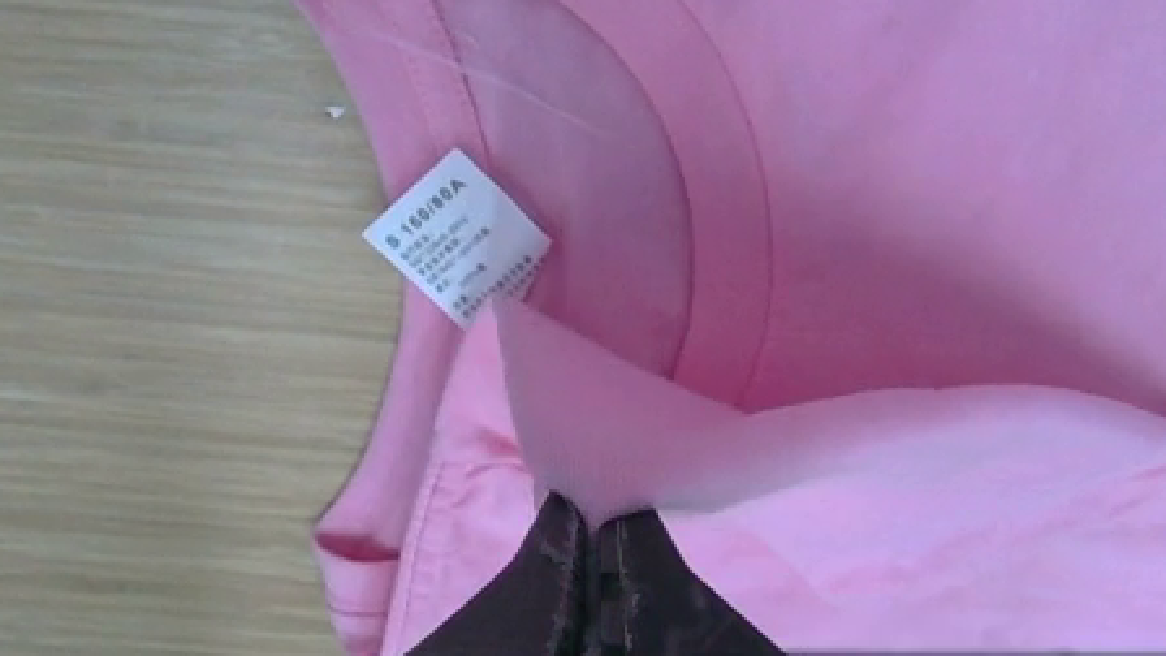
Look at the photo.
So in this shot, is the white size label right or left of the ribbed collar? Left
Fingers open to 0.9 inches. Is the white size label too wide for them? Yes
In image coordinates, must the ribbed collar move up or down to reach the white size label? Down
